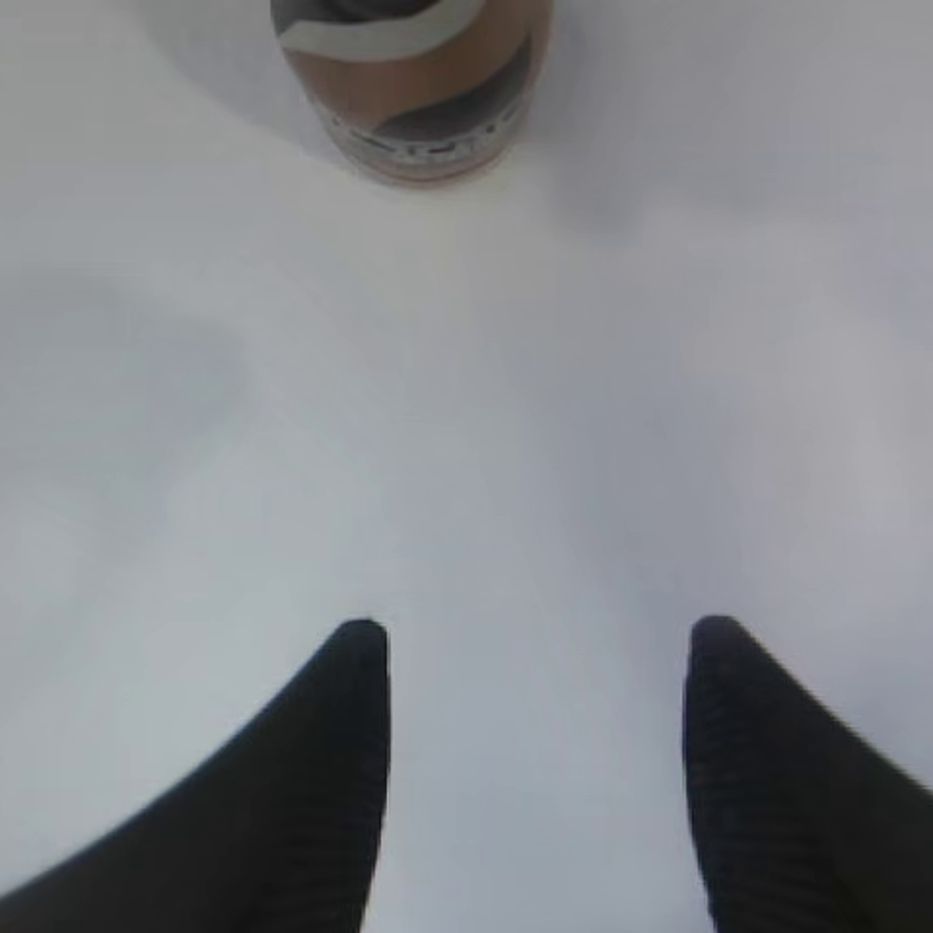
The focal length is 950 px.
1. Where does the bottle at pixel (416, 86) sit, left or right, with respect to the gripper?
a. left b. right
a
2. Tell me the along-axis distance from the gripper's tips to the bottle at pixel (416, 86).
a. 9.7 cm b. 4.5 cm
a
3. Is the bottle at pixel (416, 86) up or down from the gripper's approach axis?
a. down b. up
b
